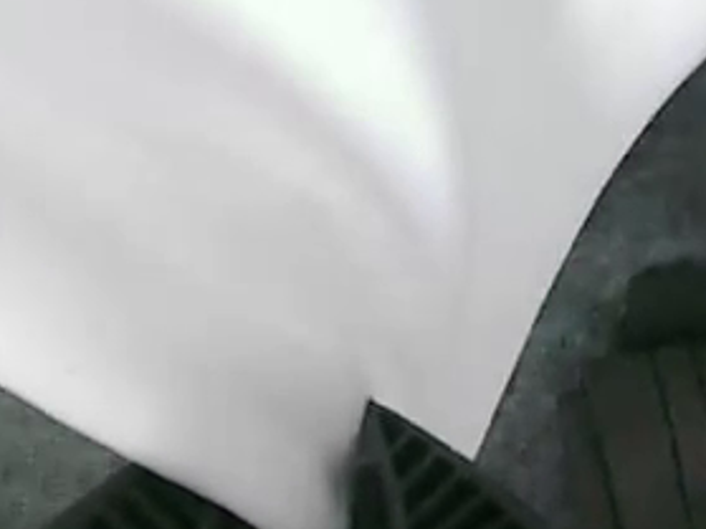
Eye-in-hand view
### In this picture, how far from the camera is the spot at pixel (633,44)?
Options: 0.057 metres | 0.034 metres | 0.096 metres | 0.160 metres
0.160 metres

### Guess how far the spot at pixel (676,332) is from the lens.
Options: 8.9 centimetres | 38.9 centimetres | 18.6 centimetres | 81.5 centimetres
18.6 centimetres

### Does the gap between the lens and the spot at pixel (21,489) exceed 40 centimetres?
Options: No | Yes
No

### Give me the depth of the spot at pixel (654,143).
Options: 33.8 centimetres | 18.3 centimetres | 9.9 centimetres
18.3 centimetres

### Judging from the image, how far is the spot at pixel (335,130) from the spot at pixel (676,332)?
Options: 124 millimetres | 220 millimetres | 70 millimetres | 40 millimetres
70 millimetres

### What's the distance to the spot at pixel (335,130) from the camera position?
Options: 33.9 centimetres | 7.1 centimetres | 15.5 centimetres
15.5 centimetres

